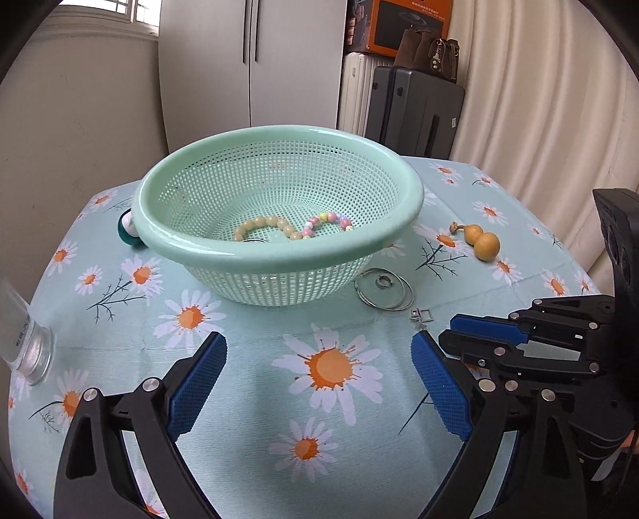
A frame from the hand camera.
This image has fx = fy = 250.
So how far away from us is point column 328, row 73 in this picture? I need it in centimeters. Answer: about 104.5 centimetres
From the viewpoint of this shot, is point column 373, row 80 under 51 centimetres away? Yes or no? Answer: no
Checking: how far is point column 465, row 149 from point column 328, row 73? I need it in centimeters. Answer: about 83.2 centimetres
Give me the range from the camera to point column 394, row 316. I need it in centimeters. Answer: about 17.2 centimetres
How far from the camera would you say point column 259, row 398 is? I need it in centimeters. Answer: about 12.6 centimetres
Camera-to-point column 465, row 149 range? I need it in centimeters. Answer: about 93.8 centimetres
